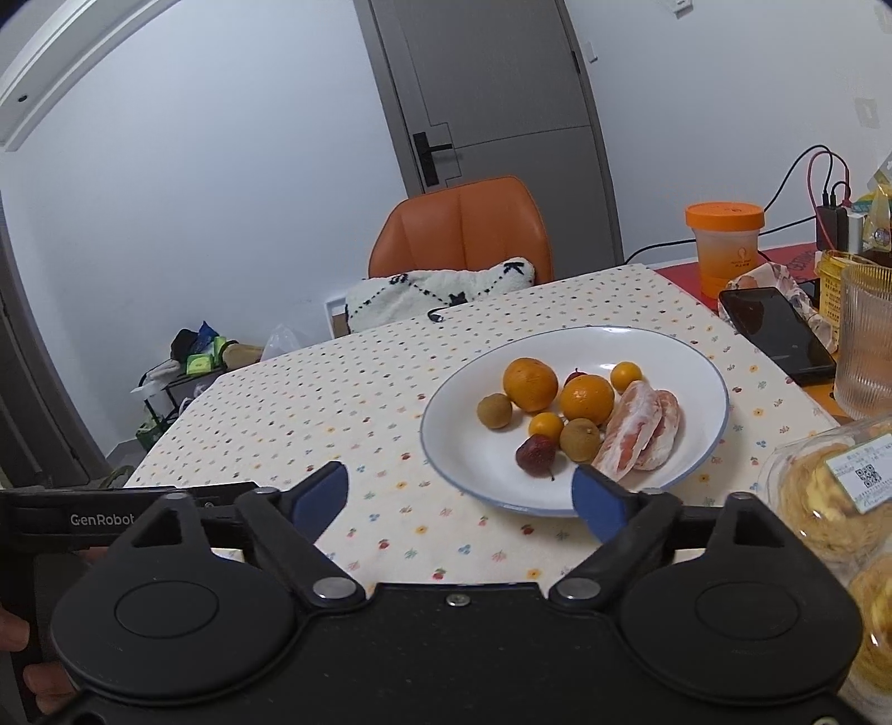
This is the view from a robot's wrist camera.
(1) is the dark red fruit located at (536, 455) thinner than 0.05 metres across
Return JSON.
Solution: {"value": true}
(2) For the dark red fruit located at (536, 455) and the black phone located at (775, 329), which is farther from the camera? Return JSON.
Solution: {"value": "black phone"}
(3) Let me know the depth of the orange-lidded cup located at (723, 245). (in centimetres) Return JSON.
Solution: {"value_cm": 38.4}
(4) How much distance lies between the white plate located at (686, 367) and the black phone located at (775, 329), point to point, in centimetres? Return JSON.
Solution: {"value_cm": 13.3}
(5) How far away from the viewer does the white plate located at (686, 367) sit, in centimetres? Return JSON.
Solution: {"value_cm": 26.9}
